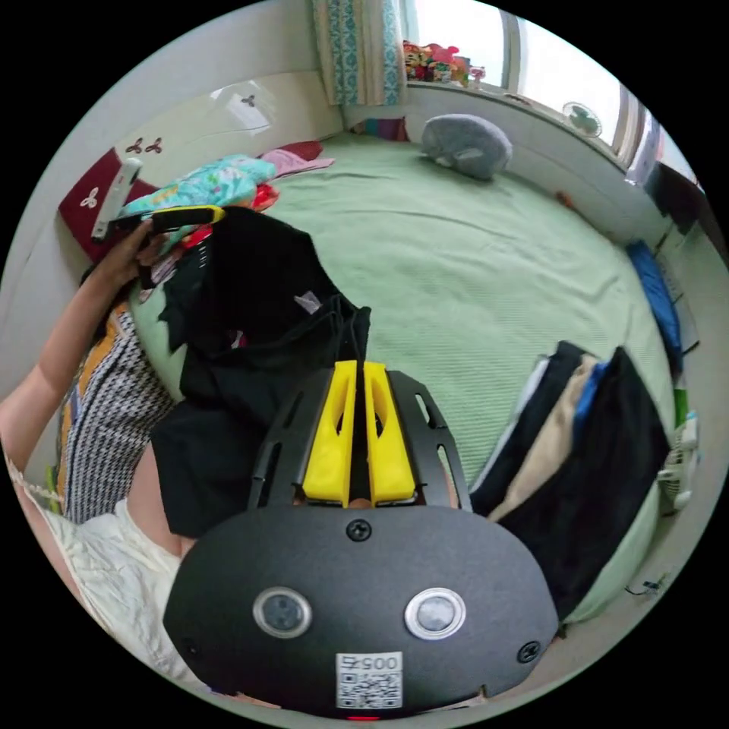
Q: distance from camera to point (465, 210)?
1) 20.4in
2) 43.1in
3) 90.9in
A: 1)
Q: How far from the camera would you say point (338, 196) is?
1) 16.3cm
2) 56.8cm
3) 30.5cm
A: 2)
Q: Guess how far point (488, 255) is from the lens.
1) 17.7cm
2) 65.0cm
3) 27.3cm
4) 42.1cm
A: 4)
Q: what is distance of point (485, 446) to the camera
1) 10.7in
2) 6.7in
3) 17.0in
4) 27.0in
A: 1)
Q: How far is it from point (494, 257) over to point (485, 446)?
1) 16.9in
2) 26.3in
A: 1)
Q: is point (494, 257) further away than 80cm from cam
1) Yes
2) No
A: 2)
